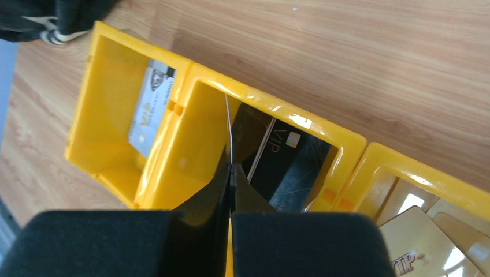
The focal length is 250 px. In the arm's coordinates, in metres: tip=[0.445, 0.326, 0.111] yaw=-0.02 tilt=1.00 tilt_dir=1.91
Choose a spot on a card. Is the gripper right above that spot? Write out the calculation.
Card: at (426, 255)
Going straight down, the gripper lands at: (268, 164)
Gap right in the image ≈ 0.104 m
Gap up in the image ≈ -0.056 m
Image right, in the arm's axes = (cos(yaw), sin(yaw)) = (cos(-0.02), sin(-0.02)) = (1.000, -0.020)
Image up, in the arm's axes = (-sin(yaw), cos(yaw)) = (0.020, 1.000)
Move = gap right * image right + gap up * image up = 0.104 * (1.000, -0.020) + (-0.056) * (0.020, 1.000) = (0.103, -0.058) m
Goal = tip + move = (0.445, 0.326) + (0.103, -0.058) = (0.548, 0.268) m
Length of the move = sqrt(0.103^2 + (-0.058)^2) = 0.118 m
Lined up (within 0.02 m)? 0.118 >= 0.02, so no
